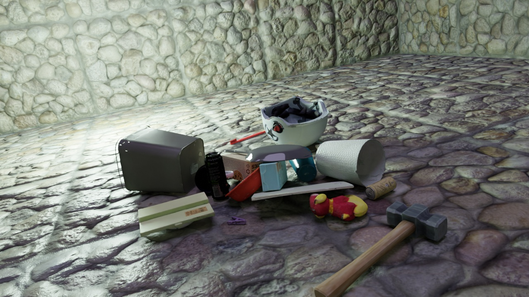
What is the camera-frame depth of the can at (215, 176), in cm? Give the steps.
Opposite edges: (212, 152), (222, 200)
Actual size across the line of sight ≈ 14.2 cm
Size in pixels = sqrt((222 - 212)^2 + (200 - 152)^2) = 49 px
Focal length ≈ 380 px
Depth = focal length * actual size / size in pixels = 380 * 14.2 / 49 = 110.1 cm
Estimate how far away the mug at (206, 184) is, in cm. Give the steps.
Opposite edges: (201, 191), (230, 171)
Actual size across the line of sight ≈ 11.0 cm
Size in pixels = sqrt((230 - 201)^2 + (191 - 171)^2) = 35 px
Depth = focal length * actual size / size in pixels = 380 * 11.0 / 35 = 119.4 cm
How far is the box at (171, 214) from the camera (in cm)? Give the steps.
Opposite edges: (139, 224), (211, 205)
Actual size across the line of sight ≈ 19.3 cm
Size in pixels = sqrt((211 - 139)^2 + (224 - 205)^2) = 74 px
Depth = focal length * actual size / size in pixels = 380 * 19.3 / 74 = 99.1 cm
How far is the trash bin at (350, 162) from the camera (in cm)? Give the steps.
Opposite edges: (315, 162), (385, 162)
Actual size across the line of sight ≈ 20.0 cm
Size in pixels = 385 - 315 = 70 px
Depth = focal length * actual size / size in pixels = 380 * 20.0 / 70 = 108.6 cm
